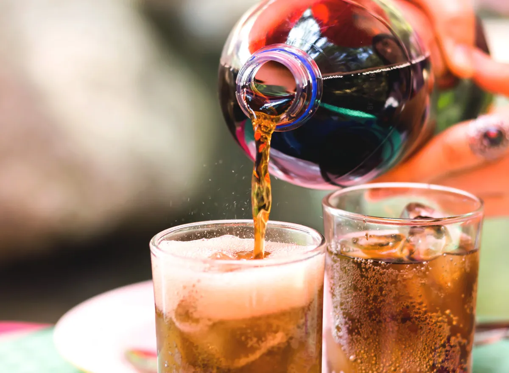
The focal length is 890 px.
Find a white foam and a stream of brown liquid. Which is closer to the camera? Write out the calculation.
White foam: pixel (234, 283), depth ≈ 32.9 cm
Stream of brown liquid: pixel (261, 180), depth ≈ 36.5 cm
Depths: 32.9 < 36.5
Closer: white foam
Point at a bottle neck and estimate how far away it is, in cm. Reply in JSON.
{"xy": [282, 98], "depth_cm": 34.9}
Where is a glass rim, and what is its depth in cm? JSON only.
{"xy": [241, 263], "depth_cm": 32.7}
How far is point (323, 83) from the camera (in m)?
0.359
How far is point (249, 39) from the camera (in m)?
0.377
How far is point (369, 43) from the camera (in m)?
0.370
